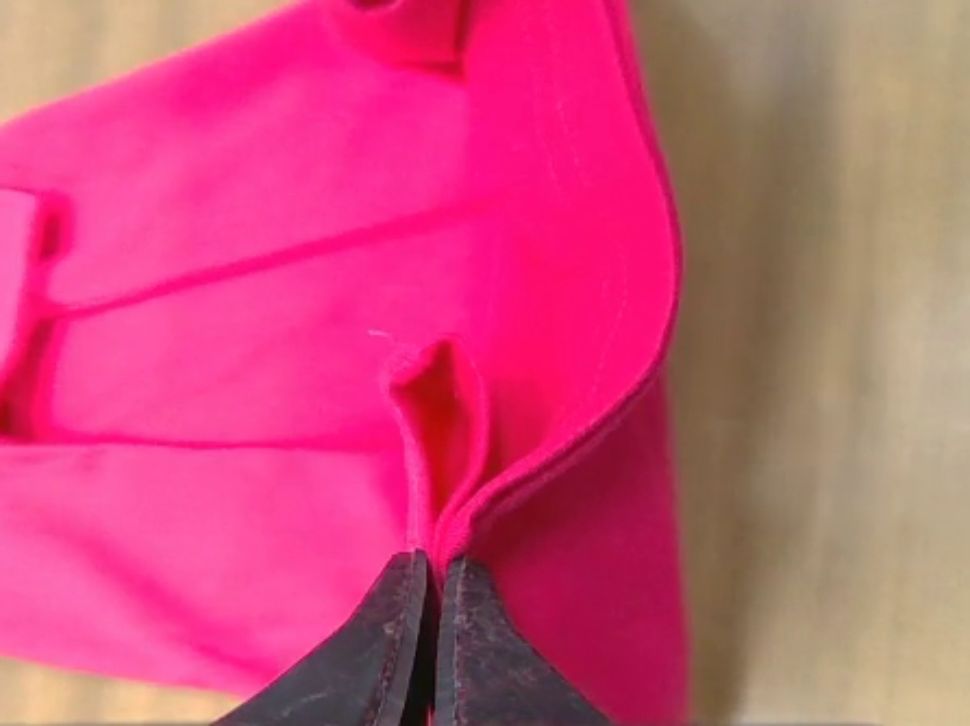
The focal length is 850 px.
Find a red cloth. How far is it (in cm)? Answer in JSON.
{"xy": [307, 301], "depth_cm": 30.9}
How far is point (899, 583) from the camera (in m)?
0.216
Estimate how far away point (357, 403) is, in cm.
29.2
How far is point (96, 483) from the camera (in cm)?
34.9
